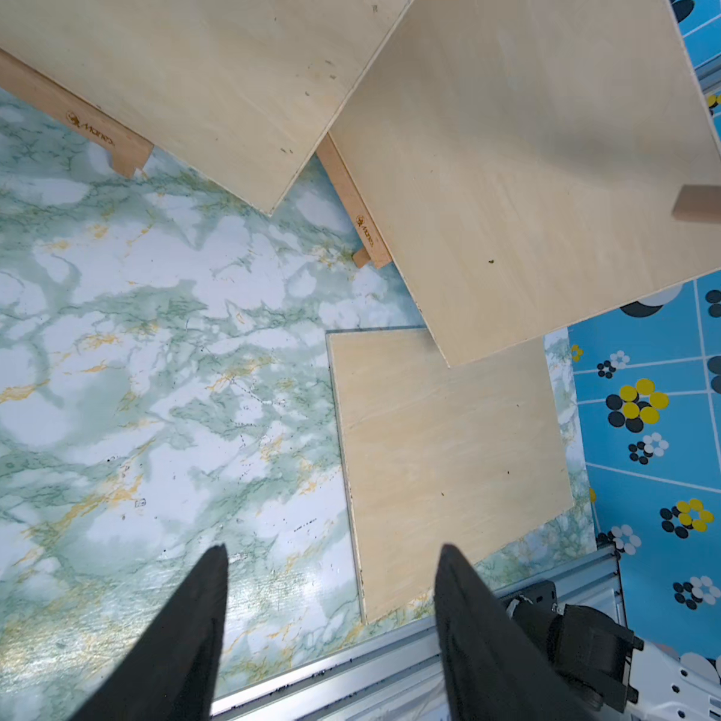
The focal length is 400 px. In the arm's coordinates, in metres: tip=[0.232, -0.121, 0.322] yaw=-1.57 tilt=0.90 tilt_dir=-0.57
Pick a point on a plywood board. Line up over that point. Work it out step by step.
Plywood board: at (523, 133)
Spot straight below the gripper: (120, 483)
Gap right in the image ~ 0.288 m
Gap up in the image ~ 0.306 m
Image right, in the arm's axes = (cos(yaw), sin(yaw)) = (cos(-1.57), sin(-1.57)) = (0.001, -1.000)
Image up, in the arm's axes = (-sin(yaw), cos(yaw)) = (1.000, 0.001)
Move = gap right * image right + gap up * image up = 0.288 * (0.001, -1.000) + 0.306 * (1.000, 0.001) = (0.306, -0.288) m
Goal = tip + move = (0.232, -0.121) + (0.306, -0.288) = (0.538, -0.409) m
Distance to move = sqrt(0.306**2 + (-0.288)**2) = 0.420 m
Lined up before the move (within 0.02 m)? 0.420 >= 0.02, so no
